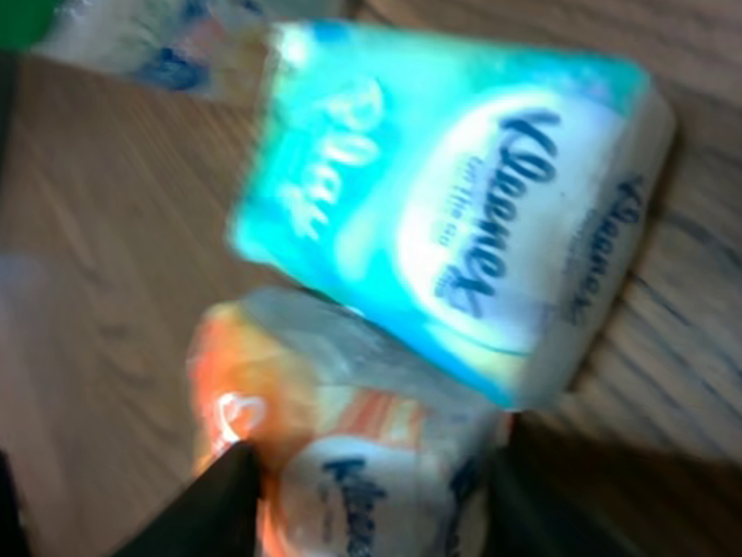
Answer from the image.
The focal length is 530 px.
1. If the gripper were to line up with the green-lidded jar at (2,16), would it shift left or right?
left
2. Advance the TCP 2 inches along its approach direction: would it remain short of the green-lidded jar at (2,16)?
no
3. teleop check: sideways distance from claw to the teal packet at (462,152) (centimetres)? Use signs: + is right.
1.1
